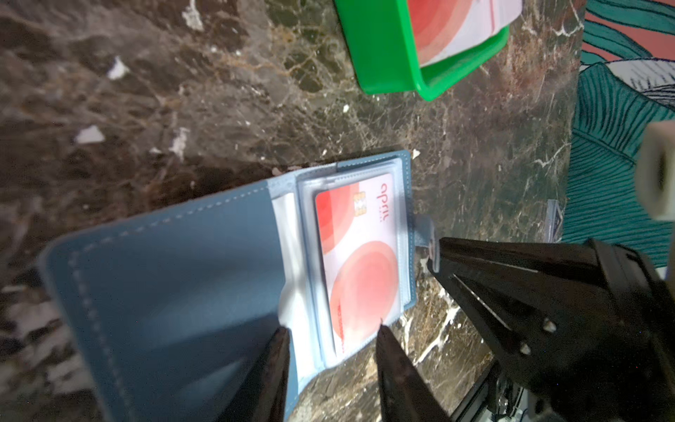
Which side edge of the image is the card holder seen at x=164, y=274 not close to, left or right?
a: left
b: right
Answer:
b
To centre the card holder seen at x=164, y=274 by trimming the frame, which side should I trim, right or left?
a: left
b: right
Answer:
b
